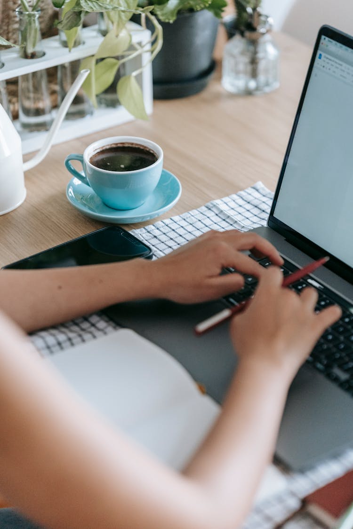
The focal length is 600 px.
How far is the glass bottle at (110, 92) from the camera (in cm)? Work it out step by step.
Edge pixels: (103, 13), (103, 107)
Real span ≈ 18.7 cm
Span in pixels = 107 - 13 = 94 px
Depth = focal length × real span / span in pixels = 600 × 18.7 / 94 = 119.4 cm
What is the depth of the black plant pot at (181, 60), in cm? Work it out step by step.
Edge pixels: (185, 12), (185, 97)
Real span ≈ 17.8 cm
Span in pixels = 97 - 12 = 85 px
Depth = focal length × real span / span in pixels = 600 × 17.8 / 85 = 125.6 cm
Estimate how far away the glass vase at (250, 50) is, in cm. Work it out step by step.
Edge pixels: (247, 5), (247, 95)
Real span ≈ 19.2 cm
Span in pixels = 95 - 5 = 90 px
Depth = focal length × real span / span in pixels = 600 × 19.2 / 90 = 128.0 cm
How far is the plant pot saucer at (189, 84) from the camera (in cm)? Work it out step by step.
Edge pixels: (152, 92), (215, 69)
Real span ≈ 14.3 cm
Span in pixels = √((215 - 152)² + (92 - 69)²) = 67 px
Depth = focal length × real span / span in pixels = 600 × 14.3 / 67 = 128.1 cm
